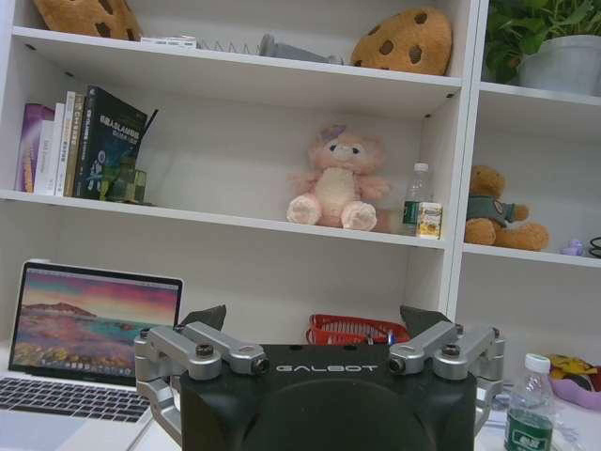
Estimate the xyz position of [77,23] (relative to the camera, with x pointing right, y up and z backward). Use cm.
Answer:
(-47.6, 44.9, -79.6)

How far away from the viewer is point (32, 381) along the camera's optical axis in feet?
2.132

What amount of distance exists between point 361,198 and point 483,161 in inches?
15.49

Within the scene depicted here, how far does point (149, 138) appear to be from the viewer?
1010 millimetres

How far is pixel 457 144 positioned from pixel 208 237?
65.8cm

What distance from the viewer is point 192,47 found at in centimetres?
85.6

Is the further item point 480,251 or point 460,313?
point 460,313

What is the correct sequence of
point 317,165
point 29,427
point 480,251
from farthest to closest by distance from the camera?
point 317,165 > point 480,251 > point 29,427

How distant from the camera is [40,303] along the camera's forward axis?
0.676m

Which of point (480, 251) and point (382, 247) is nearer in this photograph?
point (480, 251)

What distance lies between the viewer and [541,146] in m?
1.012

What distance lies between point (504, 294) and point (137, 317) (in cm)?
93.3

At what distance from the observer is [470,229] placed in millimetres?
790

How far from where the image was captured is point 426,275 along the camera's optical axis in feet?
2.801

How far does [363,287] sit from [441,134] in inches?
17.29

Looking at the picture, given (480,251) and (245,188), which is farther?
(245,188)

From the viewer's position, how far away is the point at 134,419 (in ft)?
1.862

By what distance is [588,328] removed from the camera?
1.010m

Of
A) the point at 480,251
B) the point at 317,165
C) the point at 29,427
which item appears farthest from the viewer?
the point at 317,165

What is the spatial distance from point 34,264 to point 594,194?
4.499 feet

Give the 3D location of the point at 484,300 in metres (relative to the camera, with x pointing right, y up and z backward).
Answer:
(0.521, -0.199, -1.010)

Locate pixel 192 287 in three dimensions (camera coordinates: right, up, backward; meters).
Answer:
(-0.282, -0.162, -1.000)

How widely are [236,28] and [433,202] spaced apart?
711 mm
